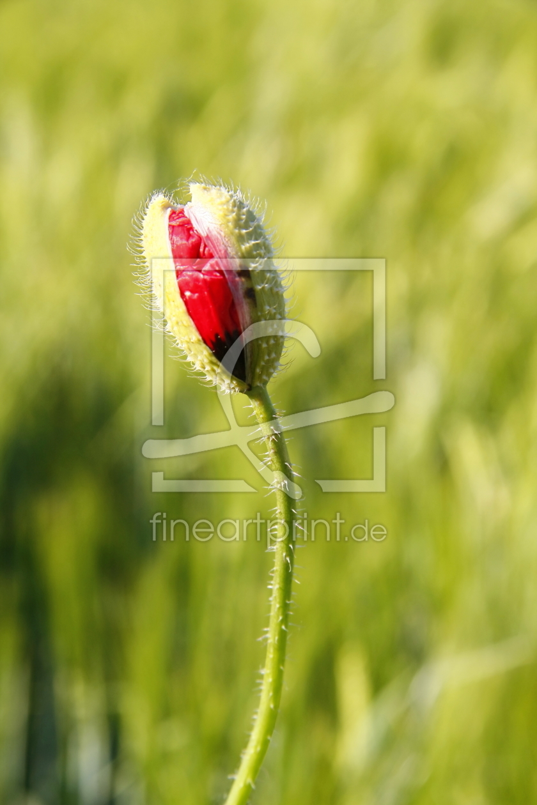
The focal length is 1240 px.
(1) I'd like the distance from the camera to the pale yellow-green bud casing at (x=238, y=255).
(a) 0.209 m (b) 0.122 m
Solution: b
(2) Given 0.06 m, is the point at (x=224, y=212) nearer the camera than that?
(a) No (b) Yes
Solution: a
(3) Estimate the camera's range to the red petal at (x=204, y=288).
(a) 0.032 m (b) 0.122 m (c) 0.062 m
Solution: b
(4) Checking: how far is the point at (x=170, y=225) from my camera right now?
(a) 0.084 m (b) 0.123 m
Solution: b
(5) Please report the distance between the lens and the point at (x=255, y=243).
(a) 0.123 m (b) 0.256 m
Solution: a
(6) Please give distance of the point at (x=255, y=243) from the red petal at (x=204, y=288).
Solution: 0.007 m
